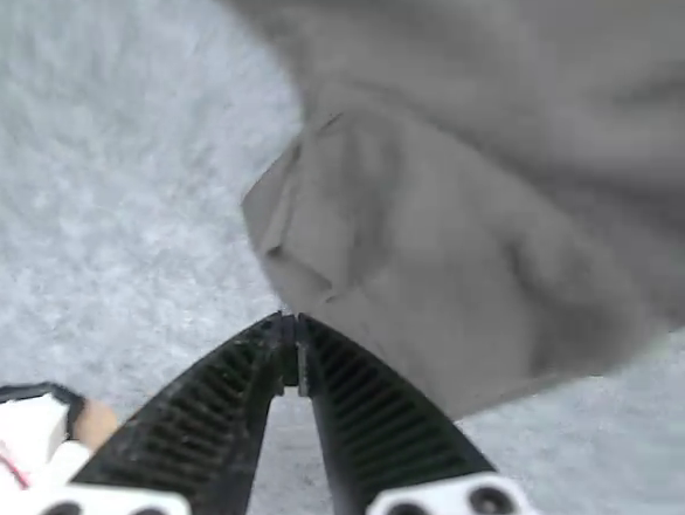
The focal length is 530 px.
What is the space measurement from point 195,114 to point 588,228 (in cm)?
12.1

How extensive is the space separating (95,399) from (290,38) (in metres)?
0.146

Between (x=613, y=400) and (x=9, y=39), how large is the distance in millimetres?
224

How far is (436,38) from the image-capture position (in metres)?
0.139

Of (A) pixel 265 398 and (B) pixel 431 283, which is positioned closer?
(A) pixel 265 398

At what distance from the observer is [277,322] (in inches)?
4.90

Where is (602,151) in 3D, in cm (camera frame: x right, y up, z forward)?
(7.3, 3.0, 15.3)

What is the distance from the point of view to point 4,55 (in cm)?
14.2

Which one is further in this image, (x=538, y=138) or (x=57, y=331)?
(x=57, y=331)

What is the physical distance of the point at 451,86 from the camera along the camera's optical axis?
0.145 meters

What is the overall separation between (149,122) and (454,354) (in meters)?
0.122

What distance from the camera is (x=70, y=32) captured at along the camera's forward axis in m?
0.139

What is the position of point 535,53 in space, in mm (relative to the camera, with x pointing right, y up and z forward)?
(50, 53, 141)

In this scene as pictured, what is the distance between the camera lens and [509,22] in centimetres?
13.8

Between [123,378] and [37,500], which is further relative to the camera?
[123,378]

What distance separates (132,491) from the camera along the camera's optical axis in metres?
0.076

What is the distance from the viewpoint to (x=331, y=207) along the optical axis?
16.1 cm
